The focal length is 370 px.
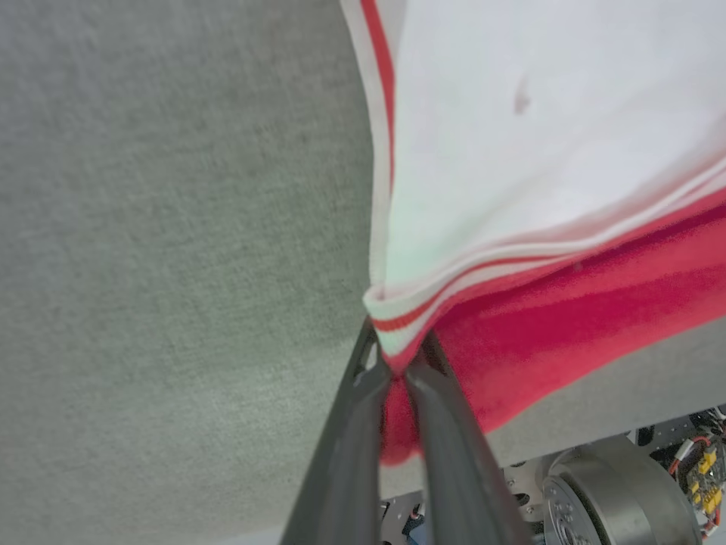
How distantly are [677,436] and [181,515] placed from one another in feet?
1.882

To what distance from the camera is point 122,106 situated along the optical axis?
9.5 cm

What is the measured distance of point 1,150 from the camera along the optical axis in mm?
98

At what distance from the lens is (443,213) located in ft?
0.335

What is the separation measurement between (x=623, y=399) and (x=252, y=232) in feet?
0.576

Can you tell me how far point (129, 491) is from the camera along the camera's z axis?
0.500 feet

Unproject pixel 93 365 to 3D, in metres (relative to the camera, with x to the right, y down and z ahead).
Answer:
(-0.087, 0.030, 0.127)

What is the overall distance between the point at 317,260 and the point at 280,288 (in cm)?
1.5

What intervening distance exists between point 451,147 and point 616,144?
0.053 metres

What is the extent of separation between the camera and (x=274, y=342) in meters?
0.128

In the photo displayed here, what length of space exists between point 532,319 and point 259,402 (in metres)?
0.102

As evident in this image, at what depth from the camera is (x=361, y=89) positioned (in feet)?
0.312

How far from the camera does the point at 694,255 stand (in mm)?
117

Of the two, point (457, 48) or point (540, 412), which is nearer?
point (457, 48)

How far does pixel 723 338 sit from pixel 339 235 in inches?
6.93

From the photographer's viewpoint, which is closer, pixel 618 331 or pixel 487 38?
pixel 487 38

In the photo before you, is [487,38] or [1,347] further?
[1,347]

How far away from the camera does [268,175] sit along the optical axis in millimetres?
104

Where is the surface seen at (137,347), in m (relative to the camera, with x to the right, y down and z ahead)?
(-0.072, 0.024, 0.125)

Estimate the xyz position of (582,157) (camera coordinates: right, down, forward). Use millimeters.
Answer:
(65, -34, 103)

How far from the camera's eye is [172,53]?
0.298 feet
